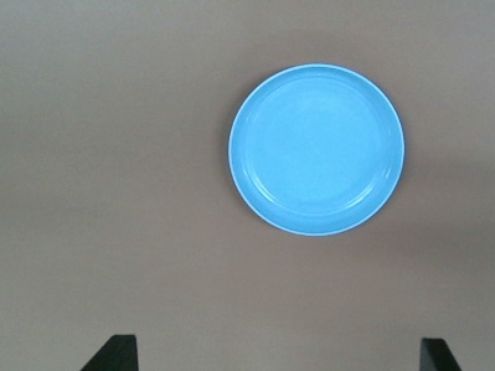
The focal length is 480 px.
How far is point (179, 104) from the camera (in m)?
0.54
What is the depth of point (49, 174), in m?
0.56
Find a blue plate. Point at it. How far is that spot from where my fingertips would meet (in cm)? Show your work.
Where the fingertips would meet: at (284, 348), depth ≈ 16.4 cm
Blue plate: at (316, 137), depth ≈ 55.4 cm
Forward = object depth − fingertip depth = 55.4 − 16.4 = 39.0 cm
Right of the fingertips ≈ 1.2 cm
Down from the fingertips ≈ -10.1 cm
Total distance = √(forward² + right² + down²) = √(39.0² + 1.2² + (-10.1)²) = 40.3 cm
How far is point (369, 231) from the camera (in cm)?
59.1
